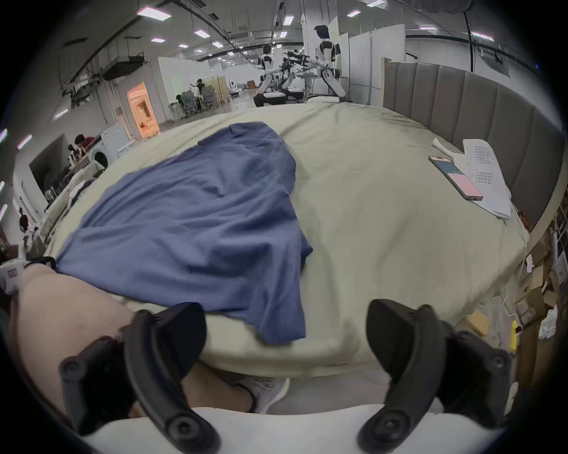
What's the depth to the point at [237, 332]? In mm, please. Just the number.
120

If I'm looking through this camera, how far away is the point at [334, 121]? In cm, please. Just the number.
48.6

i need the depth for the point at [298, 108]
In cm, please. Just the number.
71.2

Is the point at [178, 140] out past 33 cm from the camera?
Yep

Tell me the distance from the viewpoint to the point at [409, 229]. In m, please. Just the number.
0.173

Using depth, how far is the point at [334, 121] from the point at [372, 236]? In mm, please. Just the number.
491

